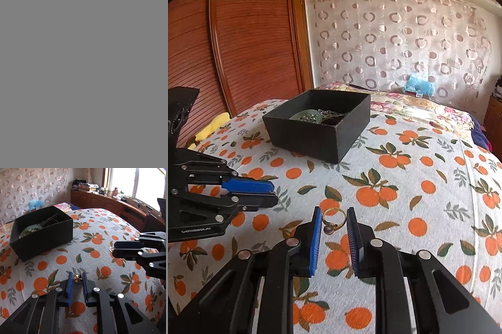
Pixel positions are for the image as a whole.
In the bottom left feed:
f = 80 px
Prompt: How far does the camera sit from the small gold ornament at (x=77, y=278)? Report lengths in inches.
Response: 4.7 inches.

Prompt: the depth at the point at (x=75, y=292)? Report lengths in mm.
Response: 110 millimeters.

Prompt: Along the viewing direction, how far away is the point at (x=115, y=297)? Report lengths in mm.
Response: 66 millimeters.

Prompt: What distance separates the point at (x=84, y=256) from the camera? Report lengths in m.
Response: 0.158 meters.

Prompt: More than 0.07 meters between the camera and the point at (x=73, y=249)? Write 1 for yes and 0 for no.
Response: 1

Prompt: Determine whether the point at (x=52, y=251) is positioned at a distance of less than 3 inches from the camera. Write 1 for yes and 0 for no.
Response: 0

